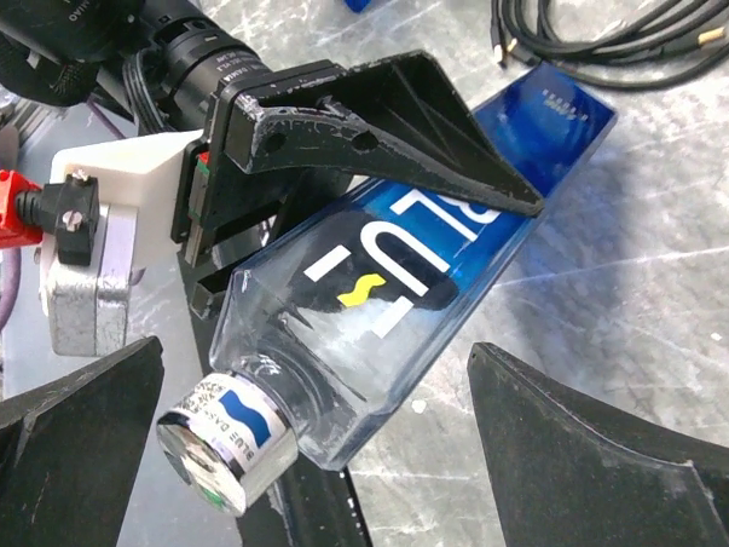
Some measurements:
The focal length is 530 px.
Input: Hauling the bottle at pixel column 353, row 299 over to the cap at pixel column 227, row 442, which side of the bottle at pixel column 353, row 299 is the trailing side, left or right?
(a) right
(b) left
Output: a
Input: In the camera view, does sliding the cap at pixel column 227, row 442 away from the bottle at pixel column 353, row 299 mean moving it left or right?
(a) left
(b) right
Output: a
